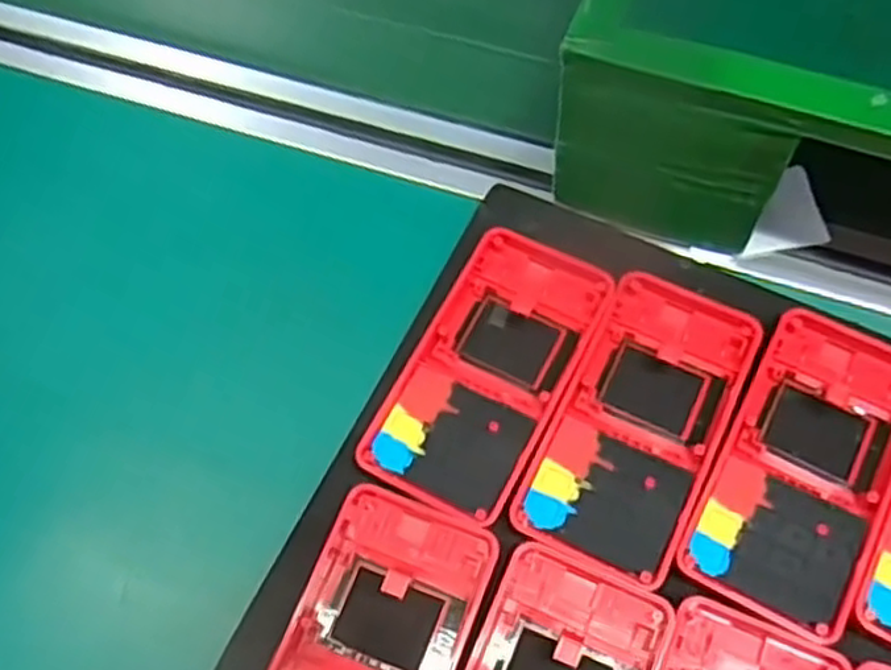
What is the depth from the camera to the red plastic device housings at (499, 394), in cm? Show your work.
Opposite edges: (553, 248), (418, 501)
Physical size parallel to the image plane ≈ 12.0 cm
Apparent size = √((553 − 418)² + (501 − 248)²) = 287 px
Focal length ≈ 860 px
Depth = focal length × physical size / apparent size = 860 × 12.0 / 287 = 36.0 cm
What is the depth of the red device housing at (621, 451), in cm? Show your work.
Opposite edges: (701, 295), (583, 557)
Physical size parallel to the image plane ≈ 11.4 cm
Apparent size = √((701 − 583)² + (557 − 295)²) = 287 px
Depth = focal length × physical size / apparent size = 860 × 11.4 / 287 = 34.2 cm
